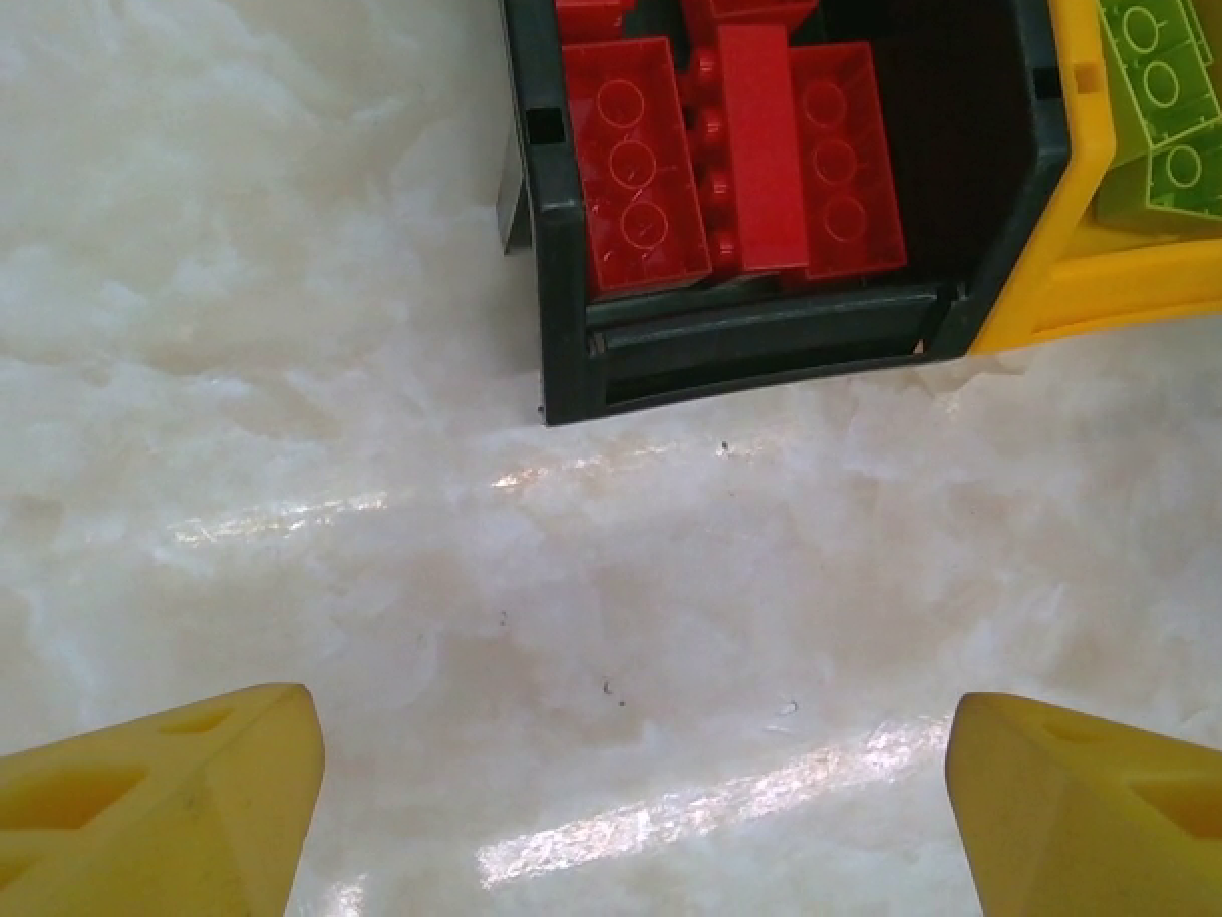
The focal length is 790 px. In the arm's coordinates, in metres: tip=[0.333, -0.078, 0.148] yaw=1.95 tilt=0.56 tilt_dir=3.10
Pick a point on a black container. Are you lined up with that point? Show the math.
Black container: at (956, 25)
Spot straight below the gripper: (517, 584)
Error right in the picture ≈ 0.097 m
Error up in the picture ≈ 0.140 m
Picture right, in the arm's axes = (cos(yaw), sin(yaw)) = (cos(1.95), sin(1.95)) = (-0.370, 0.929)
Picture up, in the arm's axes = (-sin(yaw), cos(yaw)) = (-0.929, -0.370)
Move = error right × picture right + error up × picture up = 0.097 × (-0.370, 0.929) + 0.140 × (-0.929, -0.370) = (-0.166, 0.038) m
Goal = tip + move = (0.333, -0.078) + (-0.166, 0.038) = (0.167, -0.040) m
Length of the move = √((-0.166)² + 0.038²) = 0.170 m
Lined up (within 0.02 m)? 0.170 ≥ 0.02, so no
